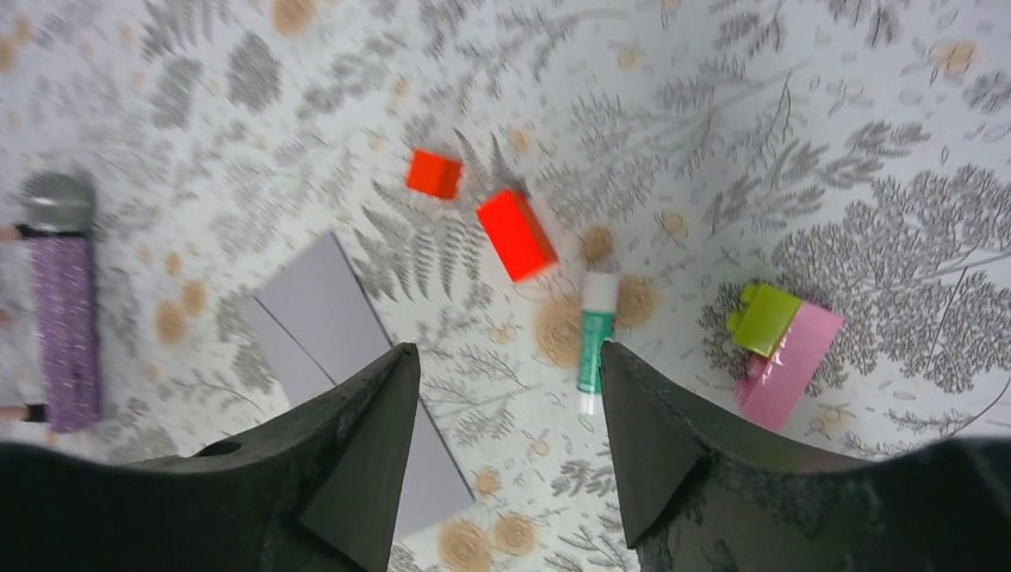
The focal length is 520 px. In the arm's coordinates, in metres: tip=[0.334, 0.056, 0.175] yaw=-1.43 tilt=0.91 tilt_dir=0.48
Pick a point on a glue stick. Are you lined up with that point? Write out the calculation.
Glue stick: at (601, 280)
Where the gripper would land if lowered straight down: (616, 314)
Error right in the picture: about -0.008 m
Error up in the picture: about 0.019 m
Picture right, in the arm's axes = (cos(yaw), sin(yaw)) = (cos(-1.43), sin(-1.43)) = (0.140, -0.990)
Picture up, in the arm's axes = (-sin(yaw), cos(yaw)) = (0.990, 0.140)
Move = error right * picture right + error up * picture up = -0.008 * (0.140, -0.990) + 0.019 * (0.990, 0.140) = (0.018, 0.011) m
Target = tip + move = (0.334, 0.056) + (0.018, 0.011) = (0.352, 0.067) m
Distance to move = sqrt(0.018^2 + 0.011^2) = 0.021 m
Lined up (within 0.02 m)? 0.021 >= 0.02, so no
